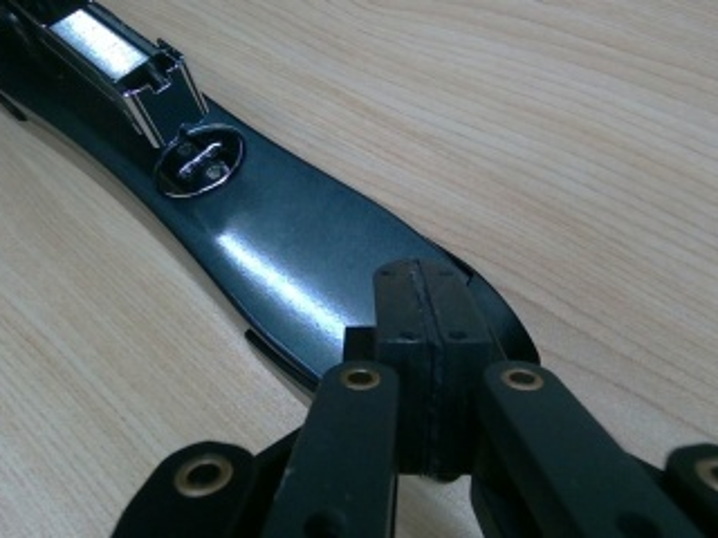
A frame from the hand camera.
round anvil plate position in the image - [200, 158]
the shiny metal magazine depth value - 13 cm
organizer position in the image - can't see any organizer
